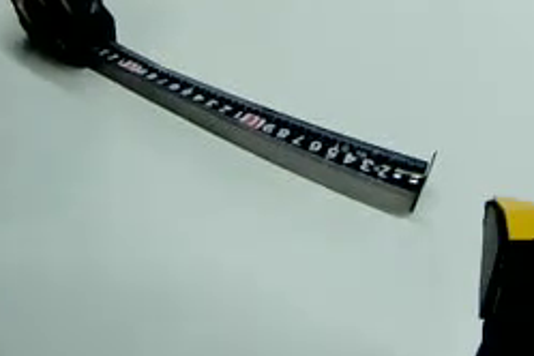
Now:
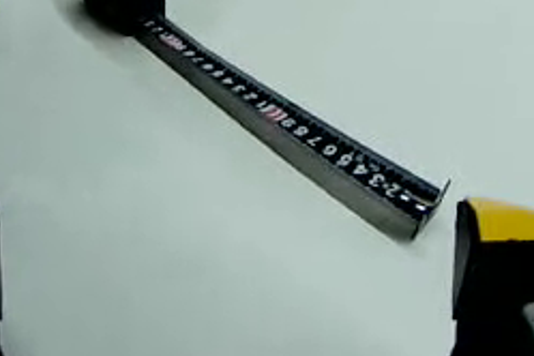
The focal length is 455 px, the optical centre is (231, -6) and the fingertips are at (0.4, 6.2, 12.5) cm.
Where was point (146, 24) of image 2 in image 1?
[101, 53]
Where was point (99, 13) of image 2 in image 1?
[47, 48]
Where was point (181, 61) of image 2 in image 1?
[144, 84]
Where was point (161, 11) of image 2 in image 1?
[113, 38]
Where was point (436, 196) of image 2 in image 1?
[425, 168]
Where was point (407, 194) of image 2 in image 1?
[399, 172]
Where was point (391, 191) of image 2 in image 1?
[383, 173]
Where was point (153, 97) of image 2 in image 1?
[119, 122]
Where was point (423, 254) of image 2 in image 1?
[425, 222]
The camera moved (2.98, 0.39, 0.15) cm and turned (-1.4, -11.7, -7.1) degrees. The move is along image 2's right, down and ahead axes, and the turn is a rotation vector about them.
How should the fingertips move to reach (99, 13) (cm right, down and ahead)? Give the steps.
In image 1: (47, 48)
Lens distortion: too large to triangulate
Depth ≈ 34.7 cm
Right of the camera ≈ -10.3 cm
Down from the camera ≈ 1.5 cm
Offset = (right, down, depth) - fingertips = (-10.3, 1.5, 34.7) - (0.4, 6.2, 12.5) = (-10.7, -4.7, 22.2) cm
If I closed now, would that point be between the fingertips? no
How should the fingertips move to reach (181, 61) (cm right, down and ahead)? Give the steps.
In image 1: (144, 84)
Lens distortion: small
With the camera's turn undone = (144, 84) rotated by (1.4, 11.7, 7.1) degrees = (228, 65)
Disparity in x = 228 - 181 = 47 px
Pixels from centre = 228 - 231 = -3 px
Depth = (focal length · move right - pixels from centre · move ahead) / disparity = (455 · 2.98 - (-3) · 0.15) / 47 = (1355.9 - (-0.45)) / 47 = 1356.35 / 47 = 28.9 cm
Right of the camera = (x - centre x) · depth / focal length = (181 - 231) · 28.9 / 455 = -3.2 cm
Down from the camera = (y - centre y) · depth / focal length = (61 - (-6)) · 28.9 / 455 = 4.3 cm
Offset = (right, down, depth) - fingertips = (-3.2, 4.3, 28.9) - (0.4, 6.2, 12.5) = (-3.6, -1.9, 16.4) cm
If I closed now, would that point be between the fingertips? no
